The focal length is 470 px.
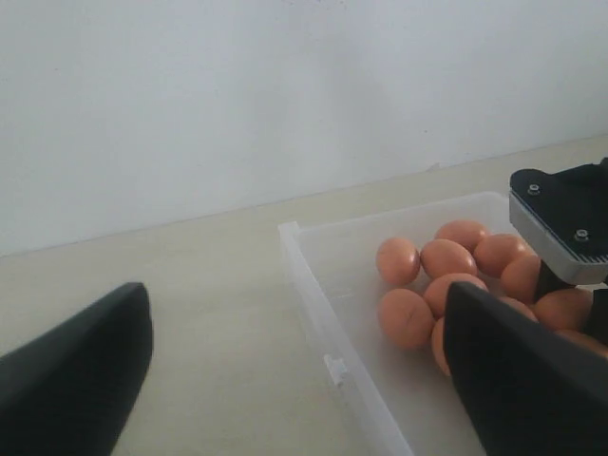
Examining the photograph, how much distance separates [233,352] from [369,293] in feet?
0.452

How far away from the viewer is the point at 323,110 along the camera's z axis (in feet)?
2.052

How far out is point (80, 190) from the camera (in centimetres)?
58.1

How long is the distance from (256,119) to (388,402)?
1.274ft

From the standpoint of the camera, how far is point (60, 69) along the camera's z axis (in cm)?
51.5

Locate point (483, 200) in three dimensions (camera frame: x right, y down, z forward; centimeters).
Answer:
(18.7, -0.6, 48.7)

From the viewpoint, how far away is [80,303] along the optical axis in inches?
19.16

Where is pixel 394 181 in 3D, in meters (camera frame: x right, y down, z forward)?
(0.138, -0.037, 0.696)

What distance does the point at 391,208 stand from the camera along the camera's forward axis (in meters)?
0.617

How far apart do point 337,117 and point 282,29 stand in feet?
0.449

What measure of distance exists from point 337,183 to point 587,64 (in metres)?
0.423

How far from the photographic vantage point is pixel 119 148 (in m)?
0.571

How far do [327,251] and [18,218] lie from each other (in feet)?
1.286

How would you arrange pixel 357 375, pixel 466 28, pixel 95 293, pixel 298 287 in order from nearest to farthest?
pixel 357 375 < pixel 298 287 < pixel 95 293 < pixel 466 28

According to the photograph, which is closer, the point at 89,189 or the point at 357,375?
the point at 357,375

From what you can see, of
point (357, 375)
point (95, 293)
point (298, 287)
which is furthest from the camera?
point (95, 293)

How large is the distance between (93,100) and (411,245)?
0.388 metres

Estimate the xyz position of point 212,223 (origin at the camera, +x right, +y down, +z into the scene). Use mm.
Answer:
(-121, 23, 629)

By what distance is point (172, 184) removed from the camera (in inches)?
24.08

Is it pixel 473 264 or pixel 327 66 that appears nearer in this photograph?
pixel 473 264

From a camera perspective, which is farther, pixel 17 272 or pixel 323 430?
pixel 17 272

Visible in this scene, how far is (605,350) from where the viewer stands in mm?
290

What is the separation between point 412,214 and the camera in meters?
0.471
